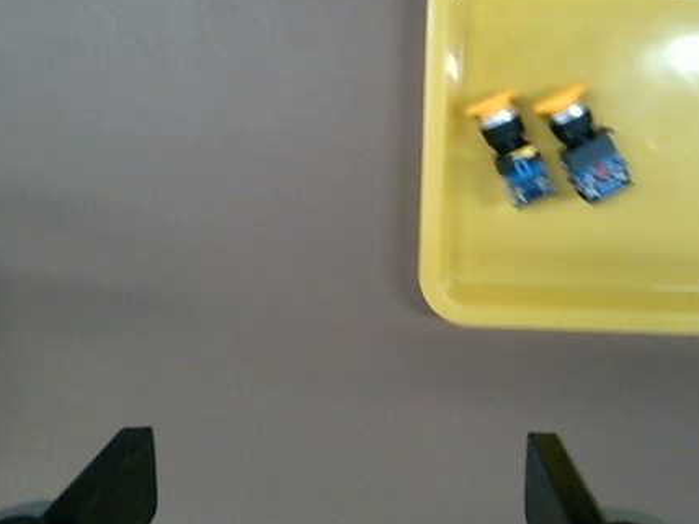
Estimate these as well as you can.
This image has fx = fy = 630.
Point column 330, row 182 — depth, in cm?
about 46.8cm
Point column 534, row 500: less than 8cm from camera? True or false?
false
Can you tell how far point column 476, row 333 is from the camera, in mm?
about 483mm
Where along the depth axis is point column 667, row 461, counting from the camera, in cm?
about 49.0cm
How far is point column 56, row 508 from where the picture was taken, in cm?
about 12.2cm
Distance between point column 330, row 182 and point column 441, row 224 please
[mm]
about 89mm
